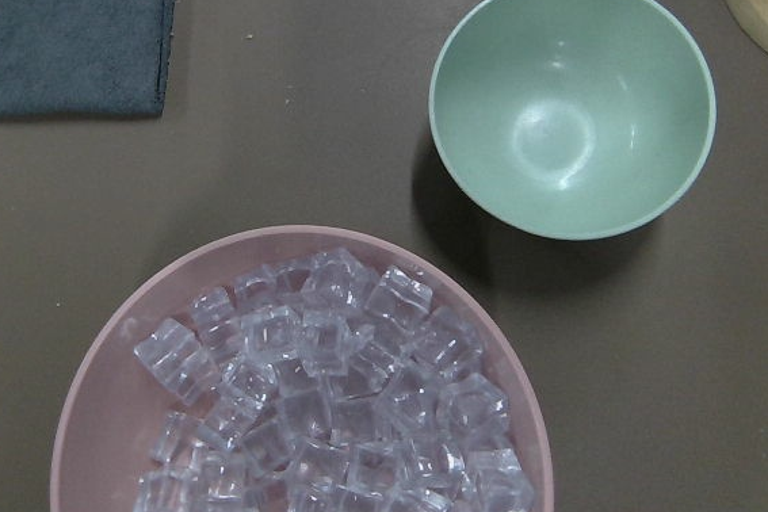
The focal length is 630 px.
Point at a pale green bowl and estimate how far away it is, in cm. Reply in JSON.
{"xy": [573, 107], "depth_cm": 35.6}
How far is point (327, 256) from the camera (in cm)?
28.2
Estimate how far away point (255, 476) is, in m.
0.297
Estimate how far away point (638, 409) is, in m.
0.326
